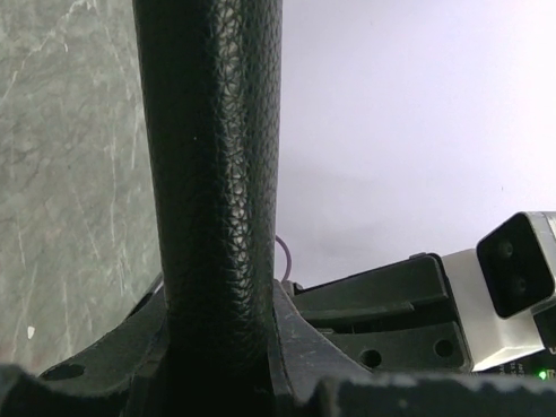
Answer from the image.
**what's the real distance the spot at (x=41, y=107) to the spot at (x=220, y=136)
Answer in metres.**
0.404 meters.

**Now determine: the spot at (x=435, y=184) or the spot at (x=220, y=136), which is farther from the camera?**
The spot at (x=435, y=184).

**depth from camera for the spot at (x=234, y=173)
Answer in metres.**
0.071 meters.

**Which would the camera see as farther away: the spot at (x=41, y=107) or the spot at (x=187, y=383)?**
The spot at (x=41, y=107).

**For this image, determine the depth of the spot at (x=529, y=368). Answer in metres.**
0.284 meters.

**Length of the straight line joining the spot at (x=529, y=368) and the spot at (x=187, y=383), in metres?**
0.276 meters.

**Where along the depth axis is the spot at (x=191, y=346), counting from the camera, in metres?**
0.083 meters.

